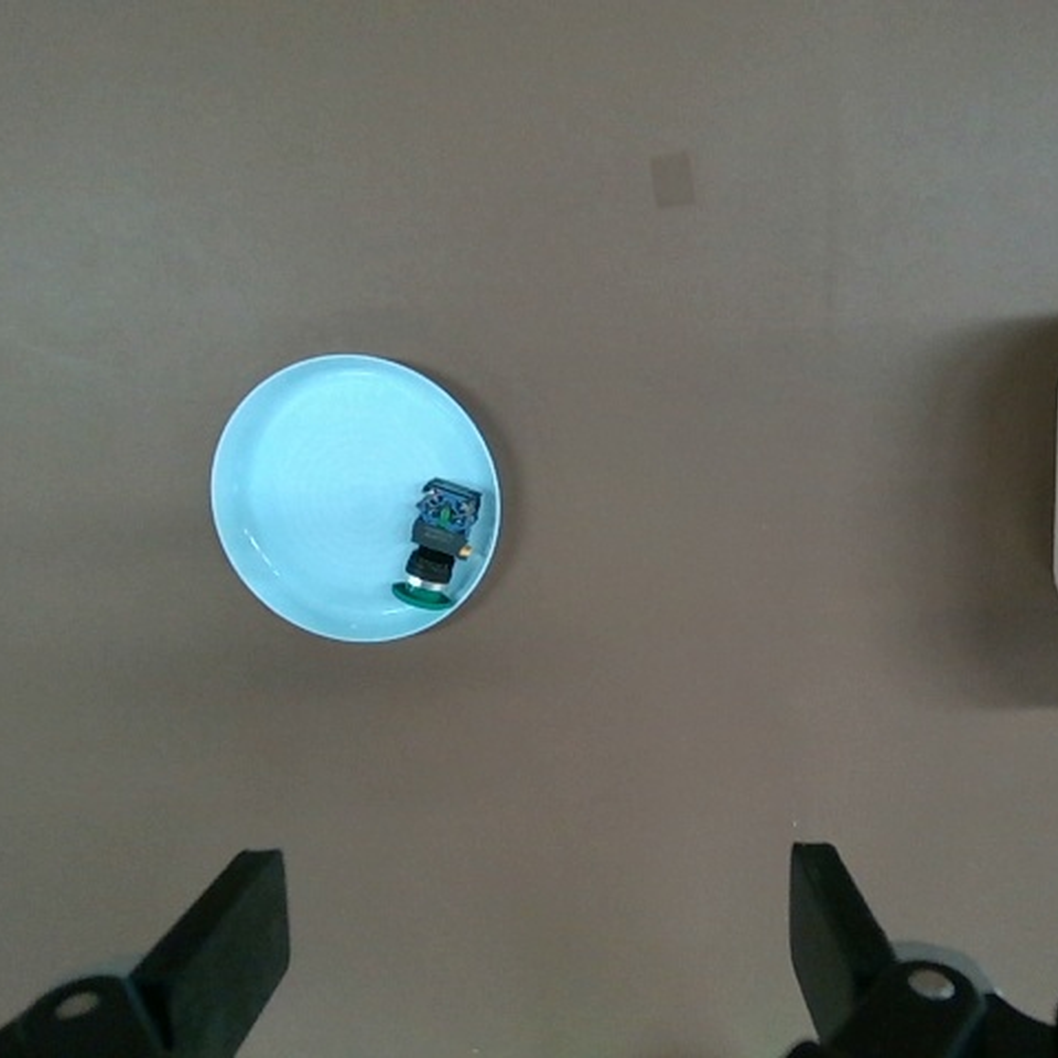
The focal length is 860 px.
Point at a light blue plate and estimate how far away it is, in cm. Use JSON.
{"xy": [329, 452], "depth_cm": 54.7}
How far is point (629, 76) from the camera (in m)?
0.493
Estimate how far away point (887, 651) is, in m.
0.564
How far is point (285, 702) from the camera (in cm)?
58.8
